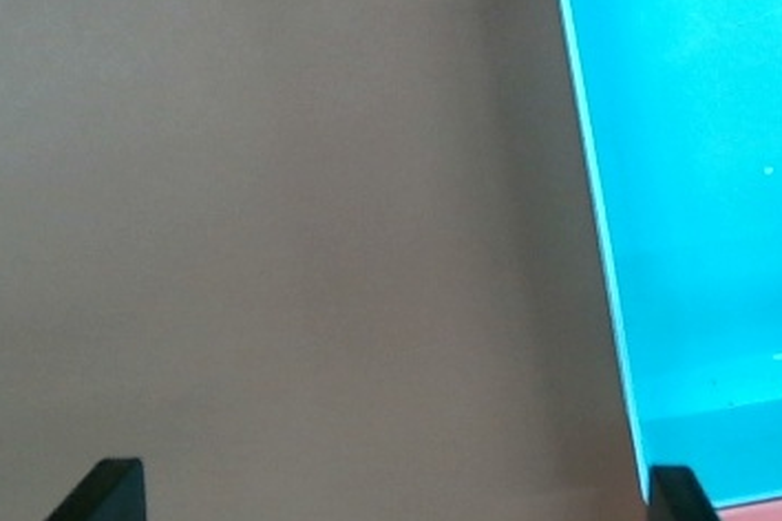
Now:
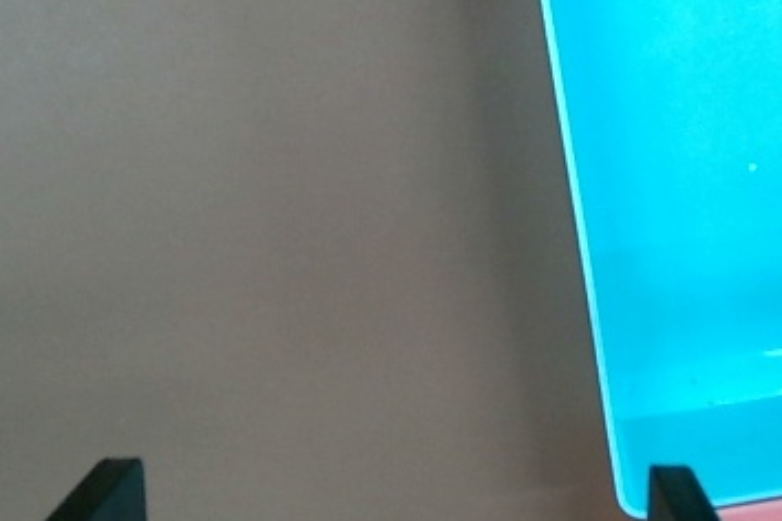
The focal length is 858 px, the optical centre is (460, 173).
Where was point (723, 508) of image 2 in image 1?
[736, 507]
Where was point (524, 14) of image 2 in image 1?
[543, 23]
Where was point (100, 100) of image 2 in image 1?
[129, 112]
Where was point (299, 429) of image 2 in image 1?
[325, 433]
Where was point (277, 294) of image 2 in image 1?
[303, 301]
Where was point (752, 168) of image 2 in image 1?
[768, 172]
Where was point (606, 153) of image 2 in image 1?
[624, 158]
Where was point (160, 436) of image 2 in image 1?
[188, 441]
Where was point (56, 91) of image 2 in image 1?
[86, 104]
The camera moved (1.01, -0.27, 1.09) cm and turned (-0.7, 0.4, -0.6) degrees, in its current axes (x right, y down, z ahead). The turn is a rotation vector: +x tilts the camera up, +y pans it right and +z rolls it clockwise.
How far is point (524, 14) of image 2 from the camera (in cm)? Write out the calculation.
Same point in image 1: (543, 23)
Lens distortion: small
Corrected for the turn = (543, 23) rotated by (0.7, -0.4, 0.6) degrees = (539, 13)
Parallax in x = 539 - 524 = 15 px
Pixels from centre = 539 - 460 = 79 px
Depth = (focal length * move right - pixels from centre * move ahead) / parallax = (858 * 1.01 - 79 * 1.09) / 15 = (866.58 - 86.11) / 15 = 780.47 / 15 = 52.0 cm
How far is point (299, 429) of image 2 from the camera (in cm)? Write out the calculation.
Same point in image 1: (325, 433)
Lens distortion: small
Corrected for the turn = (325, 433) rotated by (0.7, -0.4, 0.6) degrees = (317, 420)
Parallax in x = 317 - 299 = 18 px
Pixels from centre = 317 - 460 = -143 px
Depth = (focal length * move right - pixels from centre * move ahead) / parallax = (858 * 1.01 - (-143) * 1.09) / 18 = (866.58 - (-155.87)) / 18 = 1022.45 / 18 = 56.8 cm
